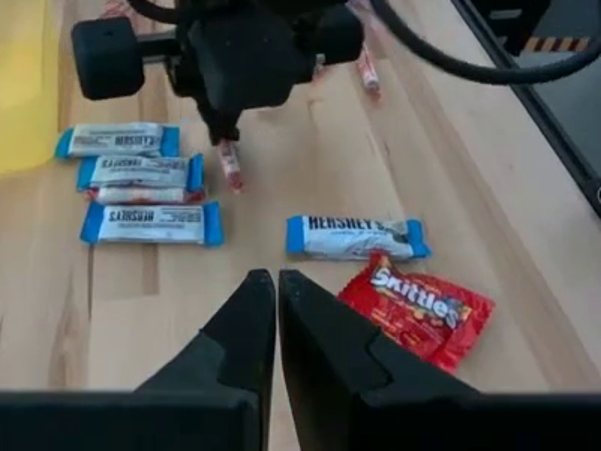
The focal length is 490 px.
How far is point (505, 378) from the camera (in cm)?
28.1
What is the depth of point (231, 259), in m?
0.327
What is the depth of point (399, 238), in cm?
32.1
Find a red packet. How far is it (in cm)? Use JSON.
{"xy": [415, 307], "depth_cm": 29.0}
